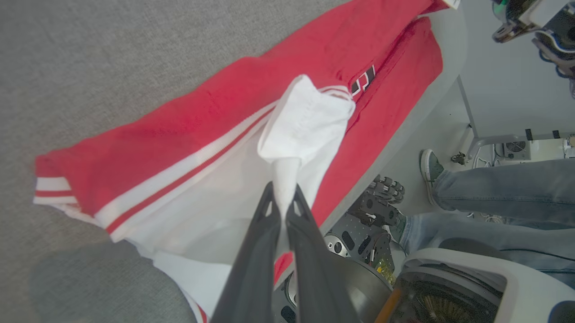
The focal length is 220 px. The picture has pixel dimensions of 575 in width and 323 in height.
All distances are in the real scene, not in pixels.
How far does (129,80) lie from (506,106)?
0.854 meters

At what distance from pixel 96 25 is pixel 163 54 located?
3.8 cm

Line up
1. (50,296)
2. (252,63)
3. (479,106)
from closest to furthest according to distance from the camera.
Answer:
1. (50,296)
2. (252,63)
3. (479,106)

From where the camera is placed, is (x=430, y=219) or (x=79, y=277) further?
(x=430, y=219)

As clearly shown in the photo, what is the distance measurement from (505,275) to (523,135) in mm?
649

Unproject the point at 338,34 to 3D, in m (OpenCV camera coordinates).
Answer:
(0.049, -0.131, 0.208)

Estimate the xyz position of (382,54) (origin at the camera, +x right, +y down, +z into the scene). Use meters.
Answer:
(0.104, -0.127, 0.236)

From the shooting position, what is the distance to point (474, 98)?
626 mm

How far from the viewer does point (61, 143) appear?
11.8 cm

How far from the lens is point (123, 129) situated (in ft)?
0.432

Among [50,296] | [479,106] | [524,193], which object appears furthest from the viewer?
[479,106]

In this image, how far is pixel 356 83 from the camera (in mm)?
220

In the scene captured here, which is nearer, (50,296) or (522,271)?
(50,296)

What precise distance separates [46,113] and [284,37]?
0.190 meters

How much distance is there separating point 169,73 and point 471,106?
816mm

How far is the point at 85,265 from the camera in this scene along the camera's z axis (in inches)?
4.93

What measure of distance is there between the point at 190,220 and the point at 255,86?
0.110 metres

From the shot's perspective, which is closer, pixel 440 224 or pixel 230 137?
pixel 230 137

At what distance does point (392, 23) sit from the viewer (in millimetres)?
228

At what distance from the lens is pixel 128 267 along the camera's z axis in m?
0.140

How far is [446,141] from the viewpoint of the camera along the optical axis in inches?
25.47

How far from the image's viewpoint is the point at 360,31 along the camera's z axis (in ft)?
0.707

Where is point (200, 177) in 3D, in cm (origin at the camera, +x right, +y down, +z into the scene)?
(-5.9, 0.4, 15.1)
